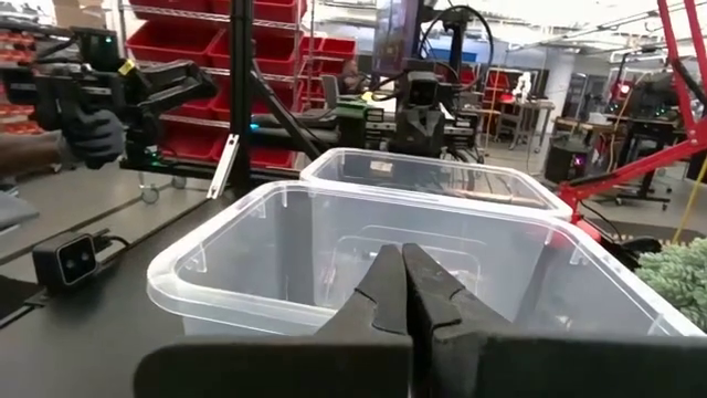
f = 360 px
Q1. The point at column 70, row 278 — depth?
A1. 38.2 centimeters

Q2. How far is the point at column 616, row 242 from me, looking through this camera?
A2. 61.0 centimeters

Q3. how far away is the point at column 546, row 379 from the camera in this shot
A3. 3.5 centimeters

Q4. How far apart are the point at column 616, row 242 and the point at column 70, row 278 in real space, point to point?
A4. 78.7 centimeters

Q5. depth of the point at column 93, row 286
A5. 38.8 centimeters

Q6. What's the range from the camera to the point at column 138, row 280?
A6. 40.4 centimeters

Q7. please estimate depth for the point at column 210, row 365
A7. 3.5 centimeters

